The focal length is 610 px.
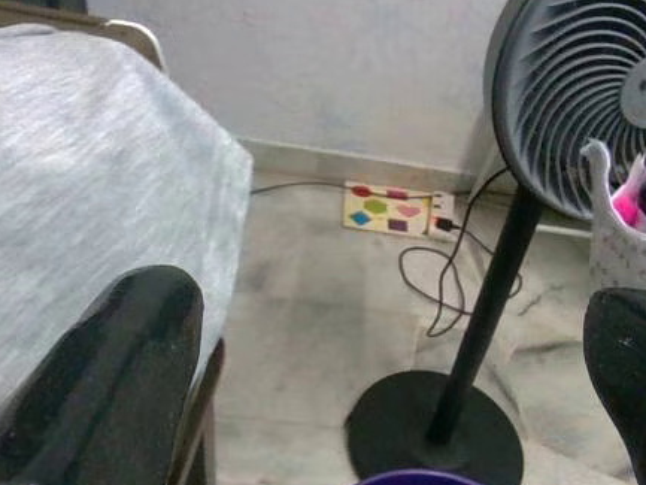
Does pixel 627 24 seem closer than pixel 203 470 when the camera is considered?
Yes

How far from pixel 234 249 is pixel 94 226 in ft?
0.307

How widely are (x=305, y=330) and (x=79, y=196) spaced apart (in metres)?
0.916

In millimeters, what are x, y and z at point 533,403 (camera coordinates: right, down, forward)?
(374, 287, 1055)

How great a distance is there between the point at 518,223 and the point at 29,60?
552 mm

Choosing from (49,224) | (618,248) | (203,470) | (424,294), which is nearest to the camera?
(49,224)

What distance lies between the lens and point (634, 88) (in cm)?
49.1

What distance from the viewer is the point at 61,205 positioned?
0.714 feet

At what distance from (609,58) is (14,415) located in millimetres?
531

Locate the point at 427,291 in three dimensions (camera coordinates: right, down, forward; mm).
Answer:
(215, 102, 1242)

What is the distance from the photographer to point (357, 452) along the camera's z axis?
0.916 metres

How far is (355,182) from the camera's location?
1.507 m

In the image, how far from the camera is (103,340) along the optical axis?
73mm

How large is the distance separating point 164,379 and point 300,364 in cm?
99.3

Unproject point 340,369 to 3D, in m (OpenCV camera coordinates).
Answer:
(0.032, 0.223, 1.062)

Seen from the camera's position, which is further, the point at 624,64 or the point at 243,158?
the point at 624,64

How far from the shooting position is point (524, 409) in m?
1.044

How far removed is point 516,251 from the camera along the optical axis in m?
0.704

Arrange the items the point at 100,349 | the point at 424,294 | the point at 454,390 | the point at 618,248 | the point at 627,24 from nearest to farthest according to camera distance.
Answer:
the point at 100,349
the point at 618,248
the point at 627,24
the point at 454,390
the point at 424,294

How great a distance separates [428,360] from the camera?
110.3 cm

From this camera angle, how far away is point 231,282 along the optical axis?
0.305 meters

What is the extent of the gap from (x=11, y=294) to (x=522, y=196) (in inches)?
22.56

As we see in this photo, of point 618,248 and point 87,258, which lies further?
point 618,248
